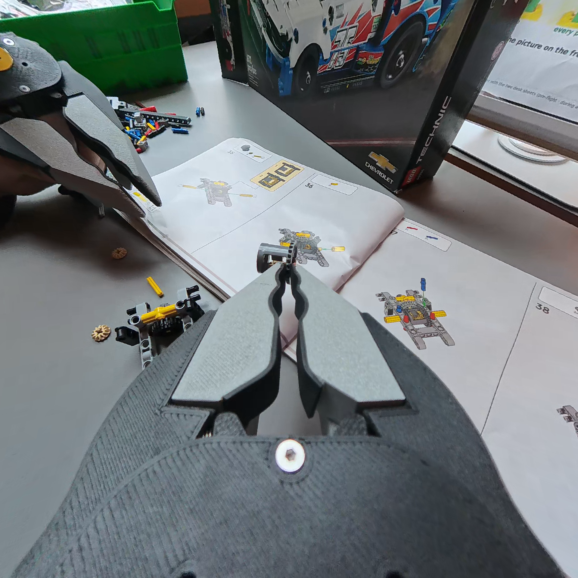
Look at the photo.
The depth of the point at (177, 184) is 29 cm.
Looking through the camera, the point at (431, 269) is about 22 cm away.
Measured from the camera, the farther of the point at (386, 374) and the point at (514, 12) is the point at (514, 12).
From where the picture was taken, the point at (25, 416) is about 16 cm away.
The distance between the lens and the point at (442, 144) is 26 cm.
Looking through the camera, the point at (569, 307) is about 20 cm away.
